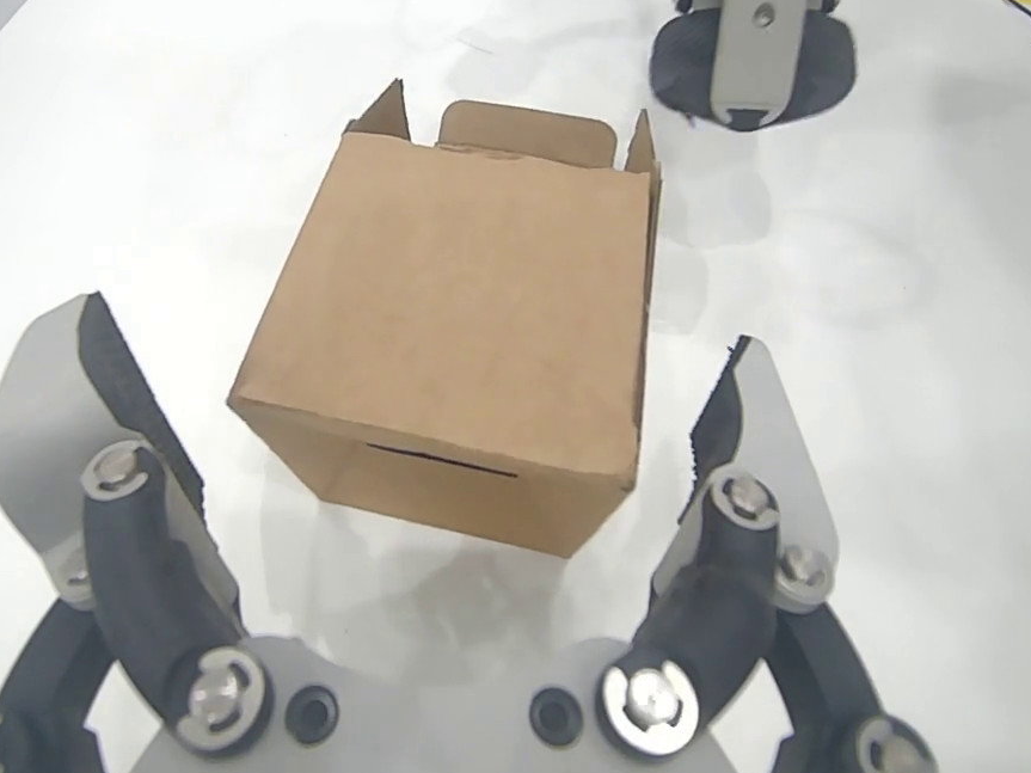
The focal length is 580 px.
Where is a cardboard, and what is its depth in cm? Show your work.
Position in the image: (446, 362)
Opposite edges: (274, 292), (644, 339)
Apparent size = √((644 − 274)² + (339 − 292)²) = 373 px
Physical size ≈ 8.0 cm
Depth = focal length × physical size / apparent size = 580 × 8.0 / 373 = 12.4 cm
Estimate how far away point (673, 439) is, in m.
0.19
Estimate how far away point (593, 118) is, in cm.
26.8
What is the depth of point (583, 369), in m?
0.11
